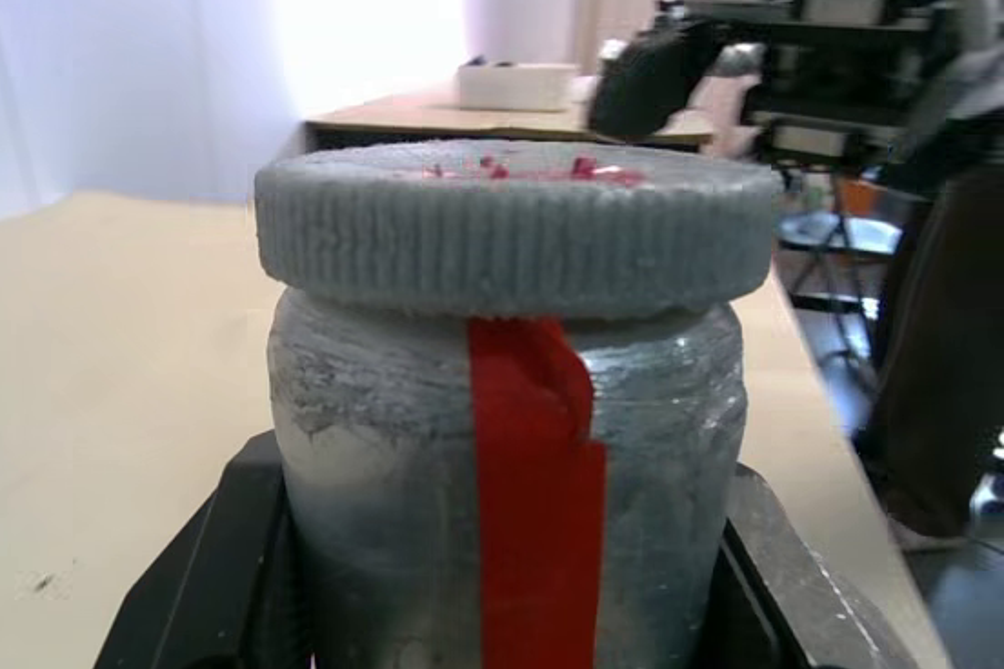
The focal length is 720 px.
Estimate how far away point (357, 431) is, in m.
0.060
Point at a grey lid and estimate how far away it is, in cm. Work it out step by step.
Location: (362, 224)
Endpoints: (258, 225), (773, 231)
Apparent span = sqrt((773 - 258)^2 + (231 - 225)^2) = 515 px
Physical span ≈ 4.4 cm
Distance from the camera = focal length * physical span / apparent span = 720 * 4.4 / 515 = 6.2 cm
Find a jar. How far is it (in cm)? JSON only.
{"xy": [399, 242], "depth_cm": 5.6}
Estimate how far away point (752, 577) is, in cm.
6.4
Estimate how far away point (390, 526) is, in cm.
6.1
